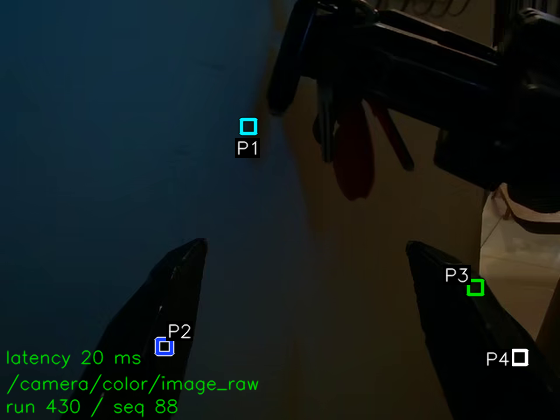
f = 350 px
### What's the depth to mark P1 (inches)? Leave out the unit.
7.1

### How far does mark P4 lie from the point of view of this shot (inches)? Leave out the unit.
2.5

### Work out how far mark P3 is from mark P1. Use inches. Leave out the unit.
5.3

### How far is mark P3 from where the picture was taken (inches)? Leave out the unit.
3.1

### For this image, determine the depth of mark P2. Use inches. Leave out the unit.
2.9

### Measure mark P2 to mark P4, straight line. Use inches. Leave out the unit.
2.7

